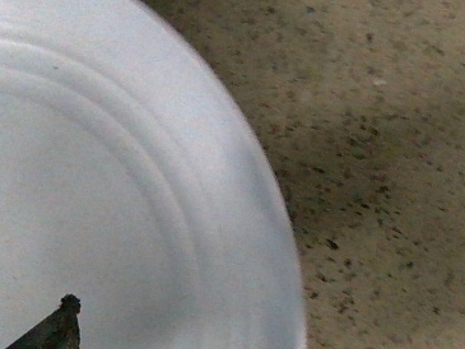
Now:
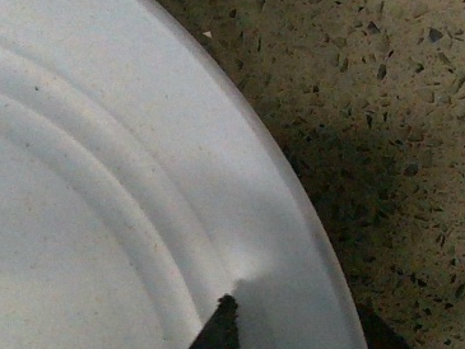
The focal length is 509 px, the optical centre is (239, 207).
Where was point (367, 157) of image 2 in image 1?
[274, 92]
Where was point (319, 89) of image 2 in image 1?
[238, 52]
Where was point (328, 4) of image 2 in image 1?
out of view
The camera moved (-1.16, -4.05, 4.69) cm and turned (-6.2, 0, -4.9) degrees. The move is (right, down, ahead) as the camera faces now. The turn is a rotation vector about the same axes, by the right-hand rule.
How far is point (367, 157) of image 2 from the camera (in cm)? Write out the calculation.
Same point in image 1: (274, 92)
Lens distortion: small
Corrected for the turn = (274, 92) rotated by (6.2, 0, 4.9) degrees = (287, 36)
Shift in y = 36 - 157 = -121 px
Pixels from centre = 36 - 207 = -171 px
Depth = (focal length × move down - pixels from centre × move ahead) / shift = (509 × (-4.05) - (-171) × 4.69) / (-121) = (-2061.45 - (-801.99)) / (-121) = -1259.46 / (-121) = 10.4 cm
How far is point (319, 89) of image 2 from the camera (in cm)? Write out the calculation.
Same point in image 1: (238, 52)
Lens distortion: small
Corrected for the turn = (238, 52) rotated by (6.2, 0, 4.9) degrees = (254, -10)
Shift in y = -10 - 89 = -99 px
Pixels from centre = -10 - 207 = -217 px
Depth = (focal length × move down - pixels from centre × move ahead) / shift = (509 × (-4.05) - (-217) × 4.69) / (-99) = (-2061.45 - (-1017.73)) / (-99) = -1043.72 / (-99) = 10.5 cm
